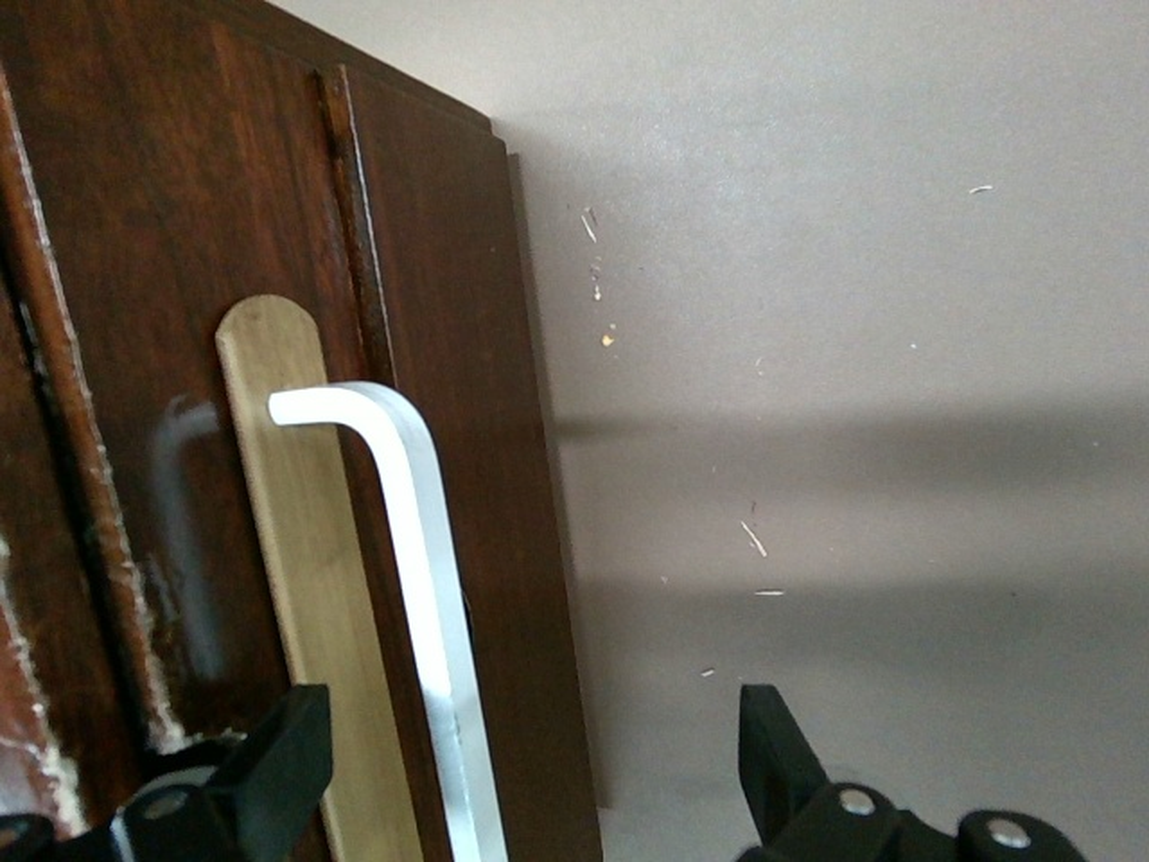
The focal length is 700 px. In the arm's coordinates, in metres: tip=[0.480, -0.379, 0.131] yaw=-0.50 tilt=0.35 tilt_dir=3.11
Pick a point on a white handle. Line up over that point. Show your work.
White handle: pixel (397, 435)
Going straight down, the gripper lands at: (659, 508)
Offset right in the picture ≈ -0.024 m
Offset up in the picture ≈ 0.065 m
Picture right, in the arm's axes = (cos(yaw), sin(yaw)) = (cos(-0.50), sin(-0.50)) = (0.878, -0.479)
Picture up, in the arm's axes = (-sin(yaw), cos(yaw)) = (0.479, 0.878)
Move = offset right * picture right + offset up * picture up = -0.024 * (0.878, -0.479) + 0.065 * (0.479, 0.878) = (0.010, 0.069) m
Goal = tip + move = (0.480, -0.379) + (0.010, 0.069) = (0.490, -0.310) m
Length of the move = sqrt(0.010^2 + 0.069^2) = 0.070 m
Lined up already (within 0.02 m)? 0.070 >= 0.02, so no
